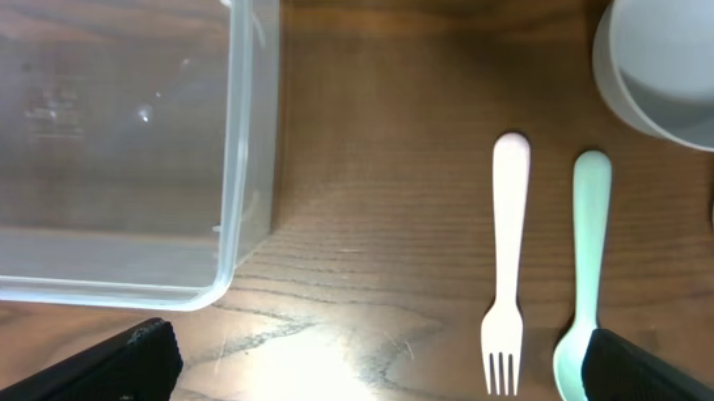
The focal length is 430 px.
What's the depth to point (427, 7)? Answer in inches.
About 10.2 inches from the camera.
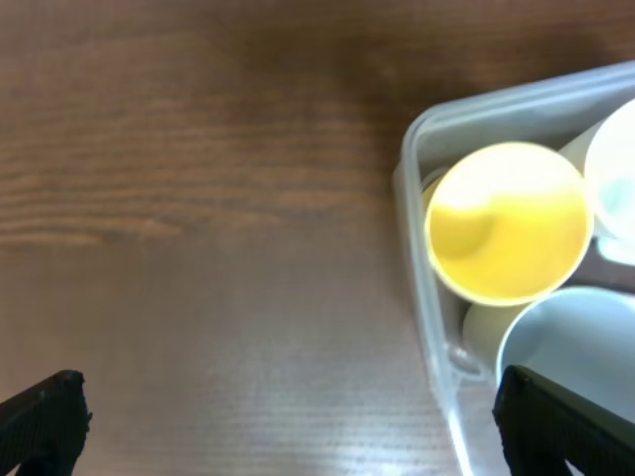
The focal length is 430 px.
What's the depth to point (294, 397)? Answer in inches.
About 11.8 inches from the camera.
